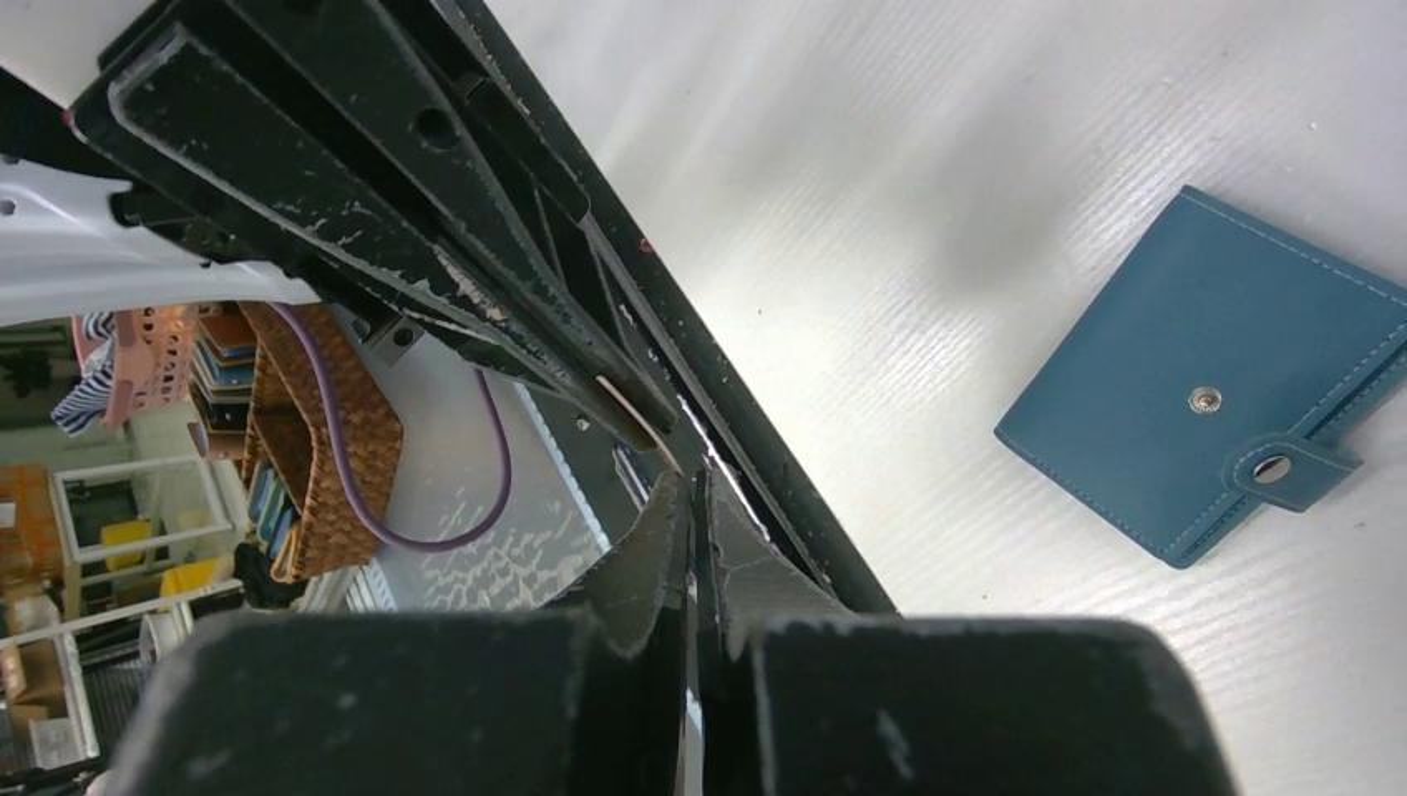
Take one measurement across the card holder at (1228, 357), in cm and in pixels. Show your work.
True size ~ 10.4 cm
Edge pixels: (1117, 527), (1323, 252)
Size in pixels = sqrt((1323 - 1117)**2 + (527 - 252)**2) = 344 px
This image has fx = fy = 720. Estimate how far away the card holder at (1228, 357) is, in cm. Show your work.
Distance = focal length * true size / size in pixels = 720 * 10.4 / 344 = 21.8 cm
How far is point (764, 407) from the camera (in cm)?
37.0
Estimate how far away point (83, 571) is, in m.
3.40
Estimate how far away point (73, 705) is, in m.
2.89
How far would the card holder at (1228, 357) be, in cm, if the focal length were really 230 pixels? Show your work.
Distance = focal length * true size / size in pixels = 230 * 10.4 / 344 = 7.0 cm
